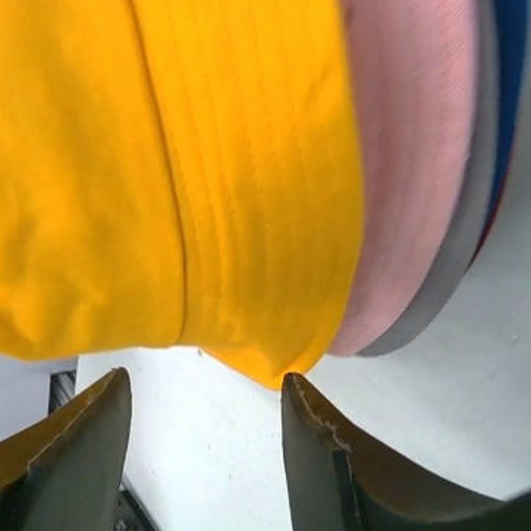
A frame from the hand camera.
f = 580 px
> are the fingers sitting to the left of the pink brim? Format: JSON
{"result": true}
> Which side of the yellow-orange hat are the gripper jaws on in the image, right or left? Format: JSON
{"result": "right"}
> After a forward step of 0.14 metres, would the gripper's fingertips sit beyond the pink brim? Format: JSON
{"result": true}
